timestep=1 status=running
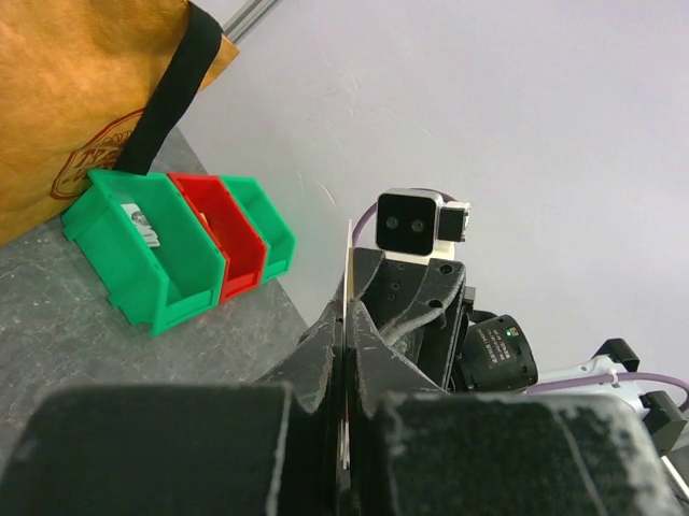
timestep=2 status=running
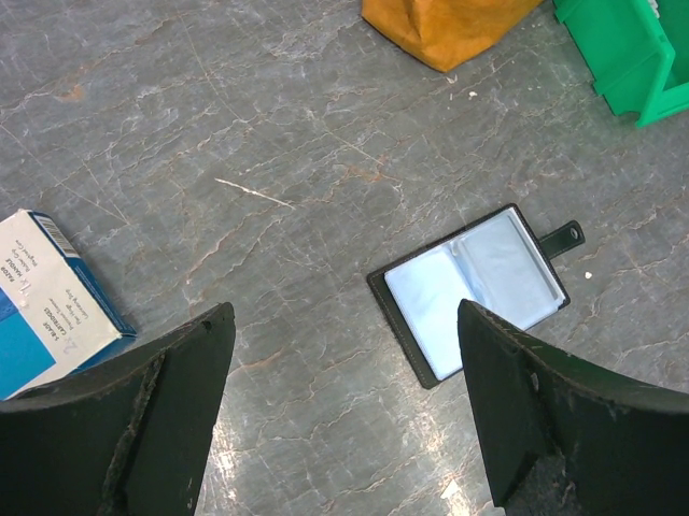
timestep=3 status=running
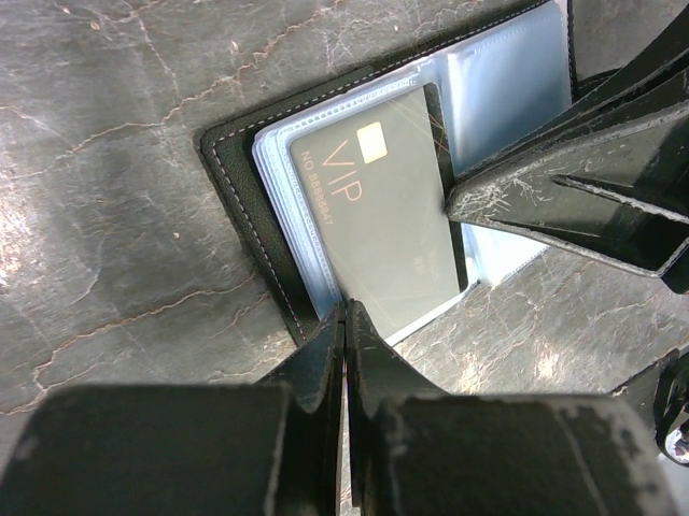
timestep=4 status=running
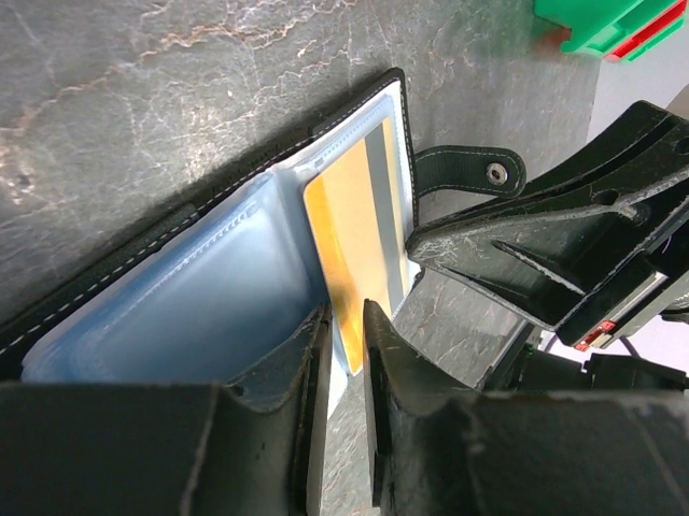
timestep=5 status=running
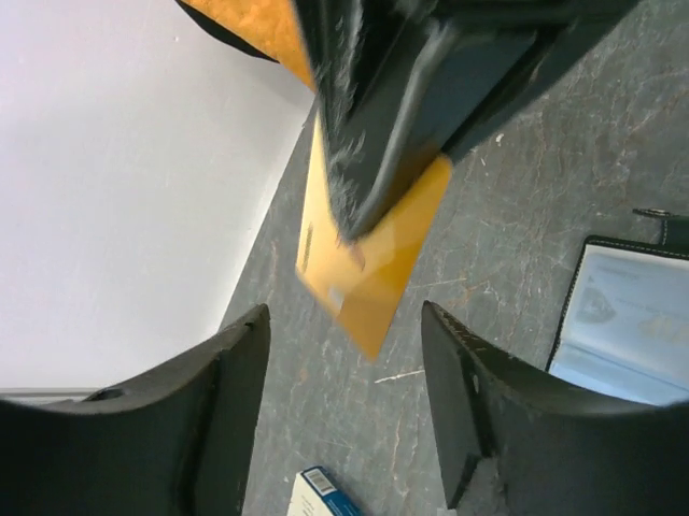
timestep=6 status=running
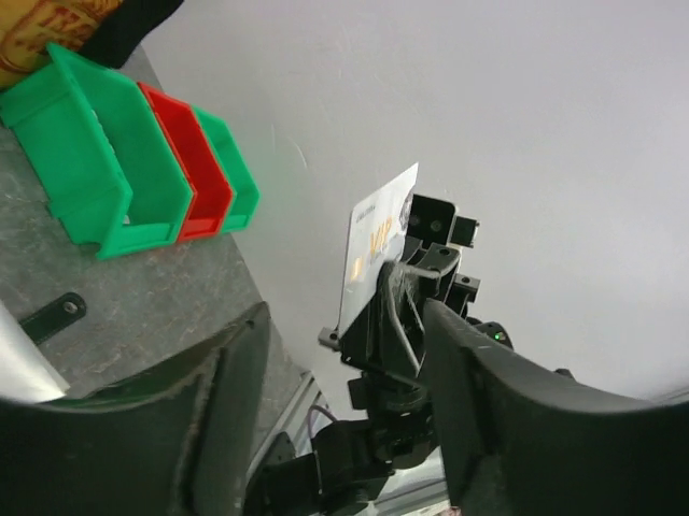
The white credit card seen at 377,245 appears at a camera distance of 18.1 centimeters.
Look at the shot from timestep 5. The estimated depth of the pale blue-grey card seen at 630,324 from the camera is 24.9 centimeters.
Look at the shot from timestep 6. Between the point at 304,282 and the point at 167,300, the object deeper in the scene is the point at 304,282.
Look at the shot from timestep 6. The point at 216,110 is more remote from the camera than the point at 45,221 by 38.8 centimeters.
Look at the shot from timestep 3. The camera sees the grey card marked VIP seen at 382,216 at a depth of 14.4 centimeters.
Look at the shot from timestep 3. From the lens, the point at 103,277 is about 11.5 centimeters away.
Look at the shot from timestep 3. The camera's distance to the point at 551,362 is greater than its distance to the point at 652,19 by 4.4 centimeters.
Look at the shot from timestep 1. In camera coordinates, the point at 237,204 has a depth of 66.2 centimeters.
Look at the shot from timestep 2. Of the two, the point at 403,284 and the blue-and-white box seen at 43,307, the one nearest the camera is the blue-and-white box seen at 43,307.
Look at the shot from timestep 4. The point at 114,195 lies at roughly 8.8 centimeters from the camera.
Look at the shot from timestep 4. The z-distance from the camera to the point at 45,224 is 7.9 centimeters.
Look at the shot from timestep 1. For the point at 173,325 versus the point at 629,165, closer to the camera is the point at 173,325.
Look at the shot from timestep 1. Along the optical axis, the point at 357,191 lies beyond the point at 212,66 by 37.2 centimeters.
